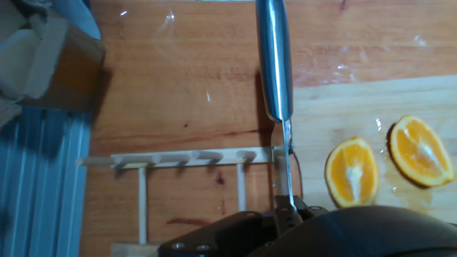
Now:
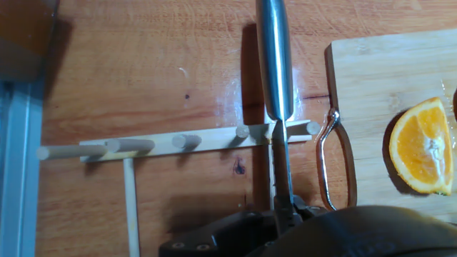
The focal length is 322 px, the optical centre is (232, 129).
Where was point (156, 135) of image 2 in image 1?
[163, 153]
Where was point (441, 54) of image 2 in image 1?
[377, 100]
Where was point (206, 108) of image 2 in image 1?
[198, 135]
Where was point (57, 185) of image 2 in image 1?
[97, 184]
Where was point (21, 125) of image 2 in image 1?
[77, 141]
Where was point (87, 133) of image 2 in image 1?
[118, 149]
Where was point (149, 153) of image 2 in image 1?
[157, 165]
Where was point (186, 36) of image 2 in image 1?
[187, 82]
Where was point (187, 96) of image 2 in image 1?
[186, 125]
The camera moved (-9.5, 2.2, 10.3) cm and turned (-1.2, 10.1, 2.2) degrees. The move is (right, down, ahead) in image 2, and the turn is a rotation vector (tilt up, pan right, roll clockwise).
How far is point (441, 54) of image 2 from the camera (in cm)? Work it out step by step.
Match in image 1: (377, 100)
Lens distortion: small
Without the rotation = (377, 100) rotated by (1.2, -10.1, -2.2) degrees = (312, 91)
Shift in x = 312 - 441 = -129 px
Pixels from centre = 312 - 232 = 80 px
Depth = (focal length * move right - pixels from centre * move ahead) / shift = (322 * (-9.5) - 80 * 10.3) / (-129) = (-3059 - 824) / (-129) = -3883 / (-129) = 30.1 cm
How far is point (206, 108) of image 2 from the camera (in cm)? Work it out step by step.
Match in image 1: (198, 135)
Lens distortion: small
Without the rotation = (198, 135) rotated by (1.2, -10.1, -2.2) degrees = (139, 131)
Shift in x = 139 - 206 = -67 px
Pixels from centre = 139 - 232 = -93 px
Depth = (focal length * move right - pixels from centre * move ahead) / shift = (322 * (-9.5) - (-93) * 10.3) / (-67) = (-3059 - (-957.9)) / (-67) = -2101.1 / (-67) = 31.4 cm
